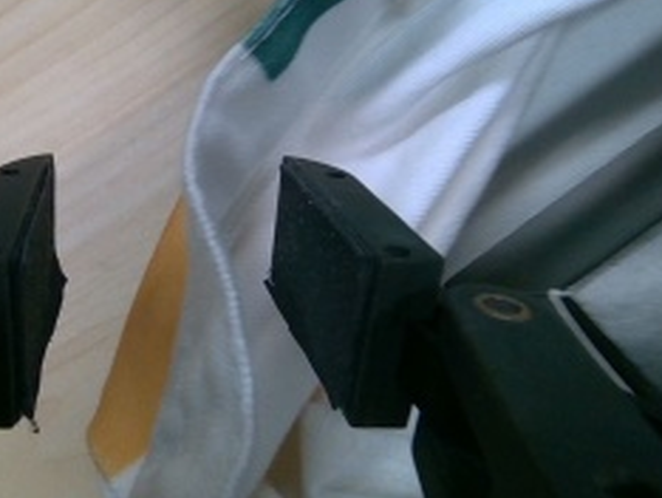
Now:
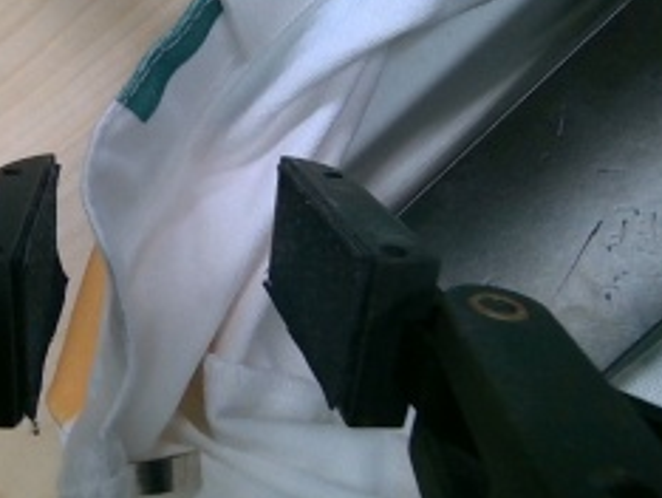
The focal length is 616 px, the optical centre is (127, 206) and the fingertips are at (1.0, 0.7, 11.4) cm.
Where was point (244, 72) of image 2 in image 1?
[391, 33]
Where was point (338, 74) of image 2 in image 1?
[511, 47]
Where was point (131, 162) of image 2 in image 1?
[243, 134]
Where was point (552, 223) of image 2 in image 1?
out of view
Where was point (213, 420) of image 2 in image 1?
[313, 494]
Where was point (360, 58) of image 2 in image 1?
[546, 27]
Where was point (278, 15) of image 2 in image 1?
out of view
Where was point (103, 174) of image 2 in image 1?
[210, 144]
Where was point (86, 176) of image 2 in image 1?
[189, 146]
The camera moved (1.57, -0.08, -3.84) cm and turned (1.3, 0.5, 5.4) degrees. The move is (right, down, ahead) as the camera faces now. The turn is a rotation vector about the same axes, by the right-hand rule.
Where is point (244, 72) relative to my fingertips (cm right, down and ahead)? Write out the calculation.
In image 1: (391, 33)
Lens distortion: small
Corrected for the turn = (391, 33) rotated by (-1.3, -0.5, -5.4) degrees = (366, 25)
Parallax in x = 366 - 244 = 122 px
Pixels from centre = 366 - 127 = 239 px
Depth = (focal length · move right - pixels from centre · move ahead) / parallax = (616 · 1.57 - 239 · (-3.84)) / 122 = (967.12 - (-917.76)) / 122 = 1884.88 / 122 = 15.4 cm
Right of the camera = (x - centre x) · depth / focal length = (244 - 127) · 15.4 / 616 = 2.9 cm
Down from the camera = (y - centre y) · depth / focal length = (72 - 206) · 15.4 / 616 = -3.3 cm
Offset = (right, down, depth) - fingertips = (2.9, -3.3, 15.4) - (1.0, 0.7, 11.4) = (1.9, -4.0, 4.0) cm
Between the fingers? no
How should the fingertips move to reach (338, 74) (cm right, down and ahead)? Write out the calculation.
In image 1: (511, 47)
Lens distortion: small
Corrected for the turn = (511, 47) rotated by (-1.3, -0.5, -5.4) degrees = (485, 28)
Parallax in x = 485 - 338 = 147 px
Pixels from centre = 485 - 127 = 358 px
Depth = (focal length · move right - pixels from centre · move ahead) / parallax = (616 · 1.57 - 358 · (-3.84)) / 147 = (967.12 - (-1374.72)) / 147 = 2341.84 / 147 = 15.9 cm
Right of the camera = (x - centre x) · depth / focal length = (338 - 127) · 15.9 / 616 = 5.4 cm
Down from the camera = (y - centre y) · depth / focal length = (74 - 206) · 15.9 / 616 = -3.4 cm
Offset = (right, down, depth) - fingertips = (5.4, -3.4, 15.9) - (1.0, 0.7, 11.4) = (4.4, -4.1, 4.5) cm
Between the fingers? no
